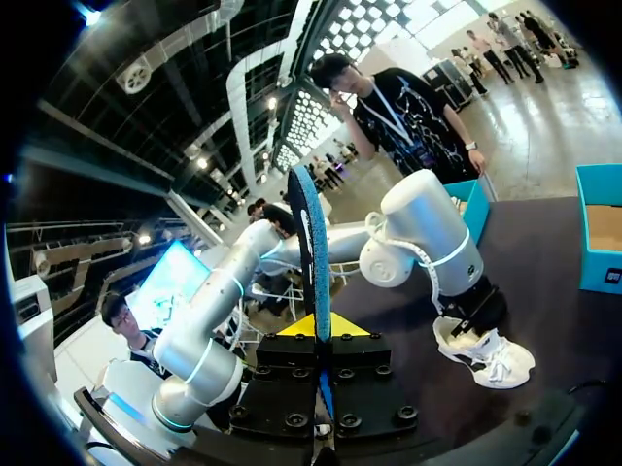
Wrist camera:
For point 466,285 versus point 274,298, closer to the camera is point 466,285.
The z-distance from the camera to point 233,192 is 709.8 centimeters.
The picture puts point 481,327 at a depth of 26.2 centimeters.
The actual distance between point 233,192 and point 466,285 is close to 797.6 centimeters.
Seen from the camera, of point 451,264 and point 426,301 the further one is point 426,301.
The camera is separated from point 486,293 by 25.3 centimeters.
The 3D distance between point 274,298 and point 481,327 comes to 286.4 centimeters.
